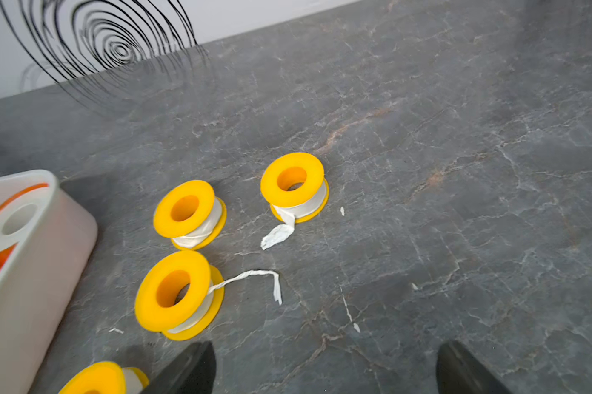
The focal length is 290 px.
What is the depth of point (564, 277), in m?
0.185
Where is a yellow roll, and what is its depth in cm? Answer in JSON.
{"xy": [181, 318], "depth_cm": 19.9}
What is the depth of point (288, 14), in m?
0.506
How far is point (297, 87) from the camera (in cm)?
37.2
